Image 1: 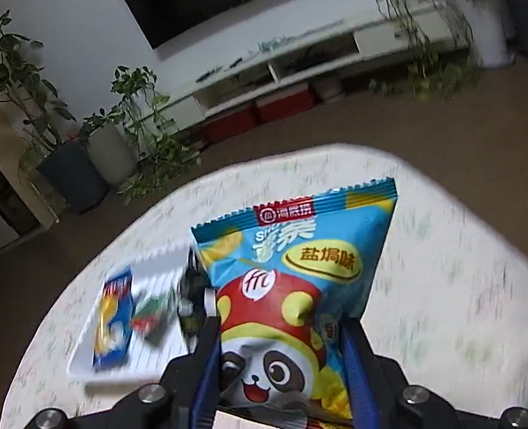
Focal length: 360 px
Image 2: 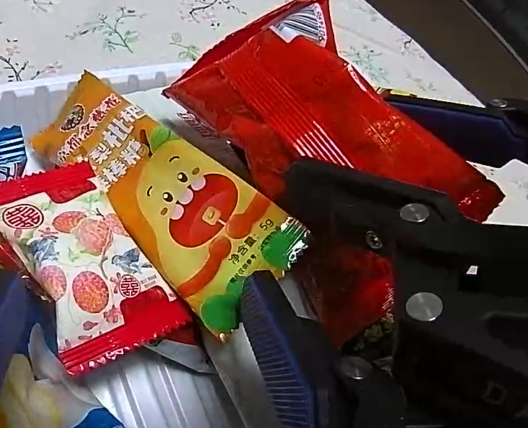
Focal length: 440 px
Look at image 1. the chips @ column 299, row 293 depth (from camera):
0.10 m.
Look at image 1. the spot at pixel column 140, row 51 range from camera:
2.18 m.
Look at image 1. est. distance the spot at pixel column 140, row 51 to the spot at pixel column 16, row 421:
2.36 m.
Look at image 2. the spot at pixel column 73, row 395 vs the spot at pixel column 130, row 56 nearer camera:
The spot at pixel column 73, row 395.
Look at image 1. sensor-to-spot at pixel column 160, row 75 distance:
2.27 m.
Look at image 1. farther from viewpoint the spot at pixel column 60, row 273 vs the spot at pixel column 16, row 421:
The spot at pixel column 60, row 273.
